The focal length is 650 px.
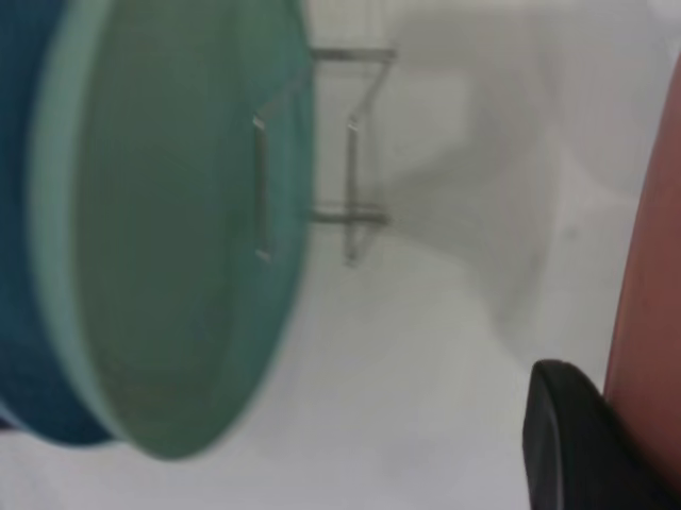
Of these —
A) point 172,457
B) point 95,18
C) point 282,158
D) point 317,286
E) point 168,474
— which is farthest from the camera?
point 168,474

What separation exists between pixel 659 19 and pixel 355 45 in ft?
0.454

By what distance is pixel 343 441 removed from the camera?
41.1 cm

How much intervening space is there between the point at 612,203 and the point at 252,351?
0.631 ft

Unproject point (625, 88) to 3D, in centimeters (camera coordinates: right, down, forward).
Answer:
(13.0, -8.2, 30.8)

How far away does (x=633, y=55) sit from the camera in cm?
30.2

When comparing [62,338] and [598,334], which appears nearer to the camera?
[62,338]

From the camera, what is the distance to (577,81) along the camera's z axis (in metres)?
0.310

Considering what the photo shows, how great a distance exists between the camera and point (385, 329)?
1.238 ft

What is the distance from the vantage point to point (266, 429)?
16.52 inches

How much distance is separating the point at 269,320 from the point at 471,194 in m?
0.123

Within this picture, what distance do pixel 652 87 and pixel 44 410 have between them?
0.941ft

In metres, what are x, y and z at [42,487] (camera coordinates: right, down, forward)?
(-0.220, 0.162, 0.473)

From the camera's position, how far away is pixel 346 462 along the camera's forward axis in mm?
417

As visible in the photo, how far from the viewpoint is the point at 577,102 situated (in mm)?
314

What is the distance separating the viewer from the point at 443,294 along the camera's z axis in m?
0.363

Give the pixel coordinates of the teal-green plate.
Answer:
(182, 235)

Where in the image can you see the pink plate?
(651, 320)

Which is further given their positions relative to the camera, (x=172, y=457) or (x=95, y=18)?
(x=172, y=457)
